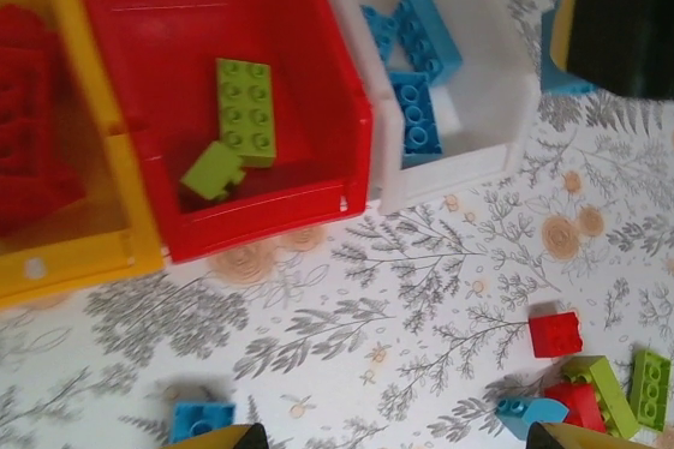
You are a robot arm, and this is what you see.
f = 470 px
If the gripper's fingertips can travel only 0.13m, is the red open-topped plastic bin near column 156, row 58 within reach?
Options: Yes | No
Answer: No
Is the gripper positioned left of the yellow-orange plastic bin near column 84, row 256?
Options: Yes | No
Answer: No
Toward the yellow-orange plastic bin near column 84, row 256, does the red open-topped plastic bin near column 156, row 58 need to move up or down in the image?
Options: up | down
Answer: down
